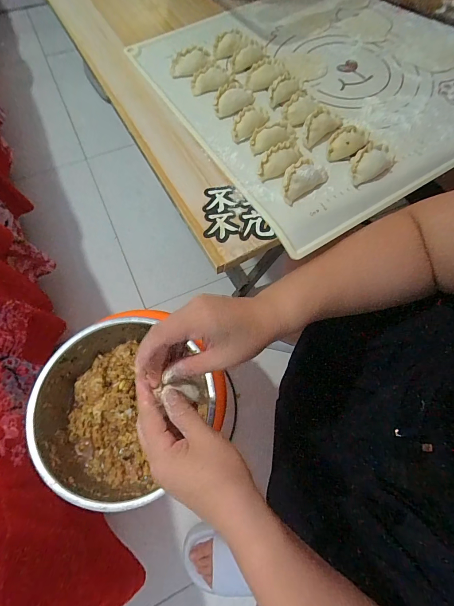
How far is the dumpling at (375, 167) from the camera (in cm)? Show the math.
Edges: (353, 184), (391, 152)
True span ~ 5.6 cm
Span in the image = sqrt((391 - 353)**2 + (184 - 152)**2) = 50 px
Focal length ~ 320 px
Depth = focal length * true span / span in the image = 320 * 5.6 / 50 = 35.8 cm
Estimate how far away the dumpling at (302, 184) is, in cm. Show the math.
Edges: (283, 199), (326, 170)
True span ~ 5.5 cm
Span in the image = sqrt((326 - 283)**2 + (199 - 170)**2) = 52 px
Depth = focal length * true span / span in the image = 320 * 5.5 / 52 = 33.8 cm
